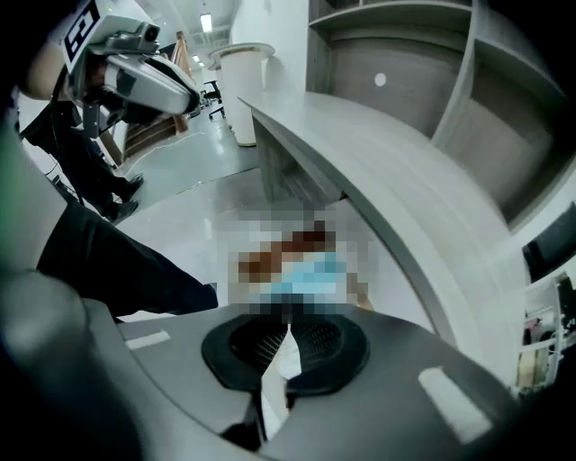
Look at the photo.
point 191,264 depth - 0.776 m
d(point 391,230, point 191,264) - 1.043 m
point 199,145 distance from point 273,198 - 1.073 m
